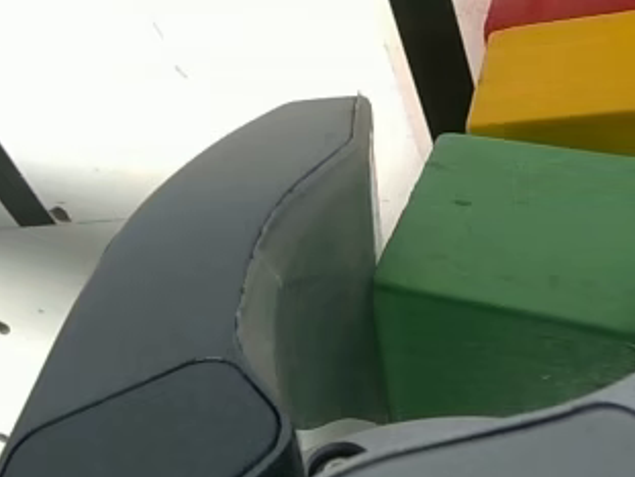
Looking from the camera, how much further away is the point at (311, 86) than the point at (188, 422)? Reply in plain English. The point at (311, 86) is 18 centimeters farther back.
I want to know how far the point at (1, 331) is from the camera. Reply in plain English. Depth: 41 centimeters.
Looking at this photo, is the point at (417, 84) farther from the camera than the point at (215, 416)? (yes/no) Yes.
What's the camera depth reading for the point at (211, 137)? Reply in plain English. That's 28 centimeters.
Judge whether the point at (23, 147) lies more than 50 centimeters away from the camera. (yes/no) No.
